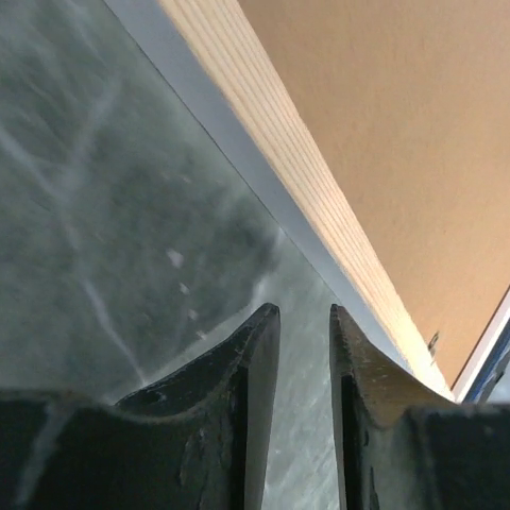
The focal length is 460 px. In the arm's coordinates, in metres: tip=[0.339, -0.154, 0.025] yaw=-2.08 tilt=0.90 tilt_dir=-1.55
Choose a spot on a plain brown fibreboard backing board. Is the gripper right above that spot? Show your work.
Plain brown fibreboard backing board: pixel (449, 92)
Going straight down, the gripper lands at: (265, 290)
Offset right in the image ≈ 0.094 m
Offset up in the image ≈ 0.058 m
Image right, in the arm's axes = (cos(yaw), sin(yaw)) = (cos(-2.08), sin(-2.08)) = (-0.487, -0.873)
Image up, in the arm's axes = (-sin(yaw), cos(yaw)) = (0.873, -0.487)
Move = offset right · image right + offset up · image up = 0.094 · (-0.487, -0.873) + 0.058 · (0.873, -0.487) = (0.005, -0.110) m
Target = tip + move = (0.339, -0.154) + (0.005, -0.110) = (0.344, -0.264) m
Length of the move = √(0.005² + (-0.110)²) = 0.110 m
Lined up (within 0.02 m)? 0.110 ≥ 0.02, so no
